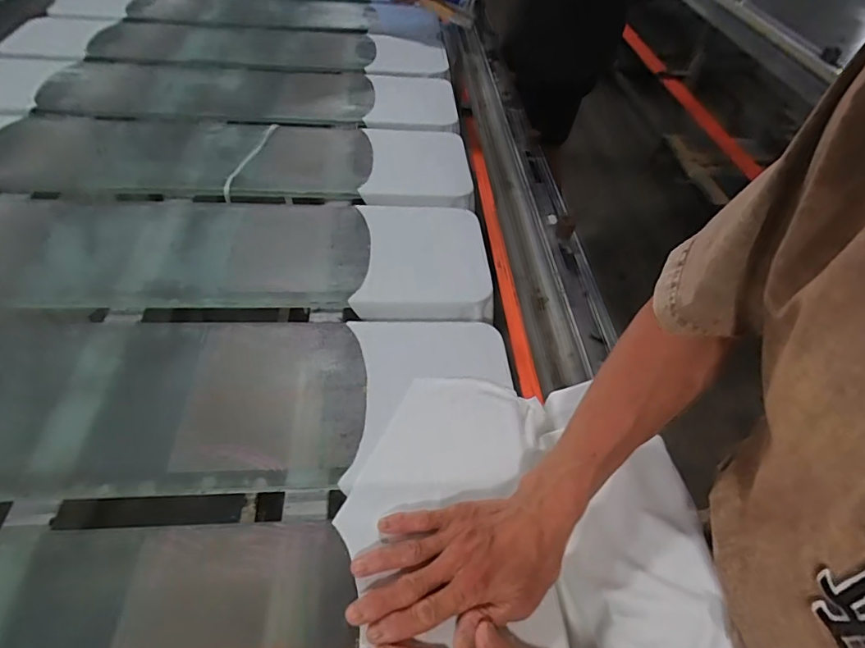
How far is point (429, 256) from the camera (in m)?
0.667
